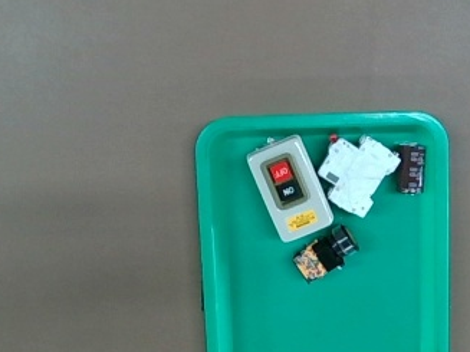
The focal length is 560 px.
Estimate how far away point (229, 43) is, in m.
0.587
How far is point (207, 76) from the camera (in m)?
0.591
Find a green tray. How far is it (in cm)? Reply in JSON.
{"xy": [348, 342], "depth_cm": 63.3}
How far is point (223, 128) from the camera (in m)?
0.581
